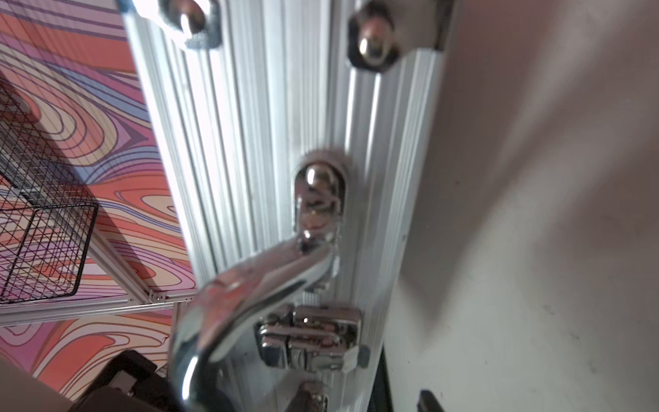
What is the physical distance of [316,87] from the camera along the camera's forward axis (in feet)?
0.246

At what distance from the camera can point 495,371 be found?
130 mm

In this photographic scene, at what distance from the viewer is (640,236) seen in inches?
2.86

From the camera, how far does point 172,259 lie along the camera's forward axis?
0.805 meters

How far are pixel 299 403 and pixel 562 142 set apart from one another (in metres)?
0.107

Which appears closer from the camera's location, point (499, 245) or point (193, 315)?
point (193, 315)

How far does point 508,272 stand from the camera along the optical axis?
12.1 centimetres

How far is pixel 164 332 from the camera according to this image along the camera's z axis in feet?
2.841

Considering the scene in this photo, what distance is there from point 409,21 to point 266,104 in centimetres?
3.5

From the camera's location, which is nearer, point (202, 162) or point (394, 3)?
point (394, 3)

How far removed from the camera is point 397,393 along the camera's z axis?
258 mm

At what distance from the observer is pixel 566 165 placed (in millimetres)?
94

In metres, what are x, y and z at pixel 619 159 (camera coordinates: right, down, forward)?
(0.077, -0.012, 0.078)

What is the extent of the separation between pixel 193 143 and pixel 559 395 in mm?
134

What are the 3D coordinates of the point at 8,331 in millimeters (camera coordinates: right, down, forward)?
(-762, 284, 837)

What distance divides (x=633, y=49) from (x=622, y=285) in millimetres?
57

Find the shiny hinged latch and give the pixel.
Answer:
(310,334)

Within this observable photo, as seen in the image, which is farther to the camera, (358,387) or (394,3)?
(358,387)
